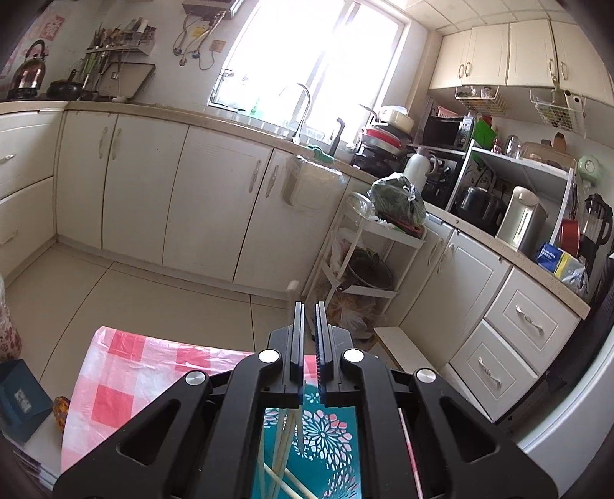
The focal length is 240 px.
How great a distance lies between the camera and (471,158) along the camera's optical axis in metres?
0.985

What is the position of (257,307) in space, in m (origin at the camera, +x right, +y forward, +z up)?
(-0.239, 1.148, -0.292)

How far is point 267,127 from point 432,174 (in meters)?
1.028

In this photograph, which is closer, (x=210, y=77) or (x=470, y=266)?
(x=470, y=266)

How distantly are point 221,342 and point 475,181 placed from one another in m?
1.538

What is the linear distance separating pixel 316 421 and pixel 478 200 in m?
1.145

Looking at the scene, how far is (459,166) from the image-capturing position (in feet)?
3.348

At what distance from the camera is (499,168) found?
0.930 m

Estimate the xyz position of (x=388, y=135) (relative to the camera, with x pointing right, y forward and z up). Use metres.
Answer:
(0.473, 1.175, 0.647)

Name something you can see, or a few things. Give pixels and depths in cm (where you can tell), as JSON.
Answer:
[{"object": "dark blue box", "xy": [19, 399]}, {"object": "basket", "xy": [330, 441], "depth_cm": 25.3}, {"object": "white rack", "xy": [382, 292], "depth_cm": 103.0}]

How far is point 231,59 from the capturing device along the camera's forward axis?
1.105 metres

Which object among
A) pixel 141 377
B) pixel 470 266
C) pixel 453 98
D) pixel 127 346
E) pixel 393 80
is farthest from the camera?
pixel 393 80

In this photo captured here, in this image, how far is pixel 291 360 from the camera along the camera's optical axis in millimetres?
81

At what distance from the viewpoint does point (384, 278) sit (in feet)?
3.553

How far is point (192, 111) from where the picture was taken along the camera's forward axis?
1144mm

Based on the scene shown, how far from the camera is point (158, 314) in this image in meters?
0.825

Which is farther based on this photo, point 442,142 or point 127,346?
point 442,142

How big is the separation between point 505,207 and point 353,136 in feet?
3.662
